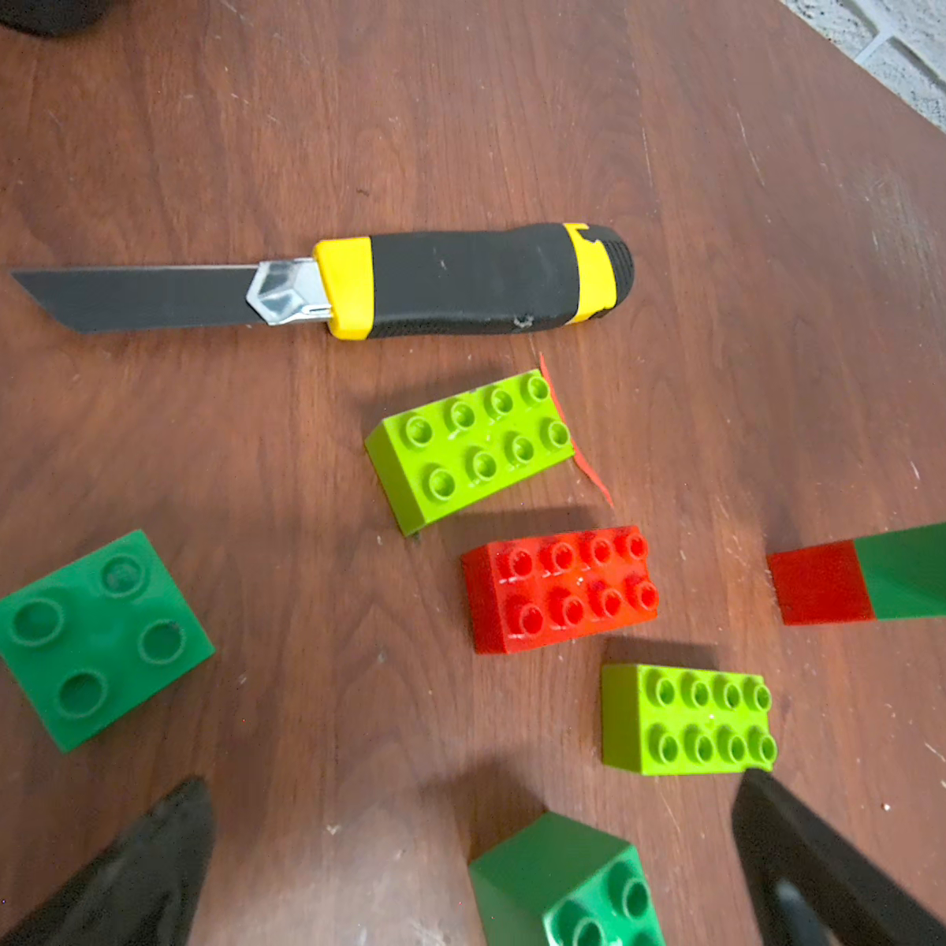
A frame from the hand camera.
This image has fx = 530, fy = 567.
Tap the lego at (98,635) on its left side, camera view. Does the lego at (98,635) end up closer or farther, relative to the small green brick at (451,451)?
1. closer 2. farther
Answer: 1
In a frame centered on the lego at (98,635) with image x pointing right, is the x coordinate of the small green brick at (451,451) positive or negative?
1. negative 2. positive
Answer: 2
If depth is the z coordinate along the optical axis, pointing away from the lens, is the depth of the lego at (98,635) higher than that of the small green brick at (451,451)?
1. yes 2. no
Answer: 2
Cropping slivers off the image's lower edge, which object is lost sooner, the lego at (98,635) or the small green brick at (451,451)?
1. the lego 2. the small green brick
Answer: 1
